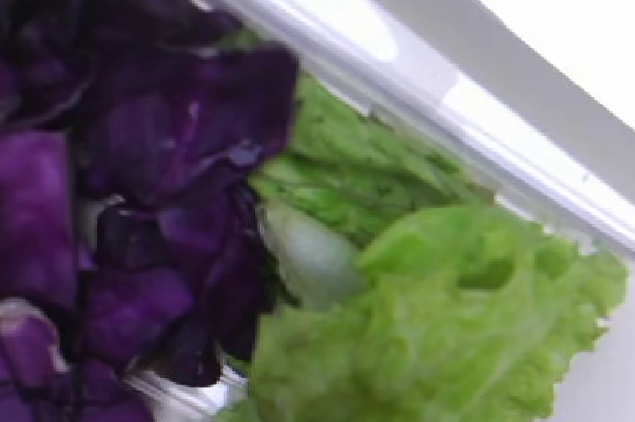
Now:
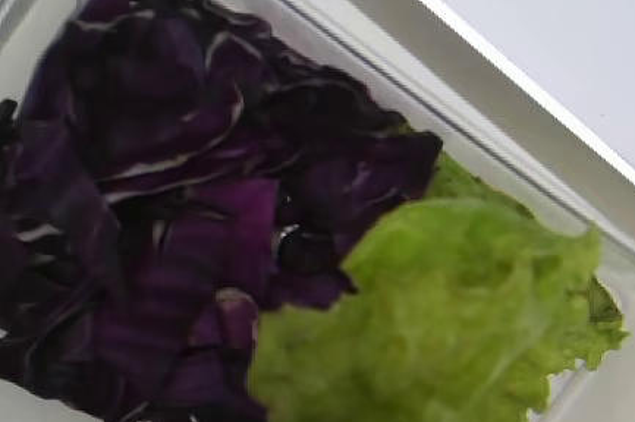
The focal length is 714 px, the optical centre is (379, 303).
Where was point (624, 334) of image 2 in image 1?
[600, 331]
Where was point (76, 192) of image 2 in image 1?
out of view
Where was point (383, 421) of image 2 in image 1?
moved
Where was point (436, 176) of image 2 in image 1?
[300, 115]
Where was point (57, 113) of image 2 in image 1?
out of view
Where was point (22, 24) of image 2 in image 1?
out of view
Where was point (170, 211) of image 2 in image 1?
out of view
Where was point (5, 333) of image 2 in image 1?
out of view
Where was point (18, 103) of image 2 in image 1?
out of view
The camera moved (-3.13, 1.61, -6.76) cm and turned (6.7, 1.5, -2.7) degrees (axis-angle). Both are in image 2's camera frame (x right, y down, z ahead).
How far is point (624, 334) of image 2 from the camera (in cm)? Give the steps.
Same point in image 1: (600, 331)
Lens distortion: small
Without the rotation = (600, 331) rotated by (-6.7, -1.5, 2.7) degrees = (579, 425)
Parallax in y = 425 - 334 = 91 px
Pixels from centre = 425 - 303 = 122 px
Depth = (focal length * move down - pixels from centre * move ahead) / parallax = (714 * 1.61 - 122 * (-6.76)) / 91 = (1149.54 - (-824.72)) / 91 = 1974.26 / 91 = 21.7 cm
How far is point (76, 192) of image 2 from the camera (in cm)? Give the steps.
Same point in image 1: out of view, so can't triangulate
Estimated depth ≈ 18.0 cm
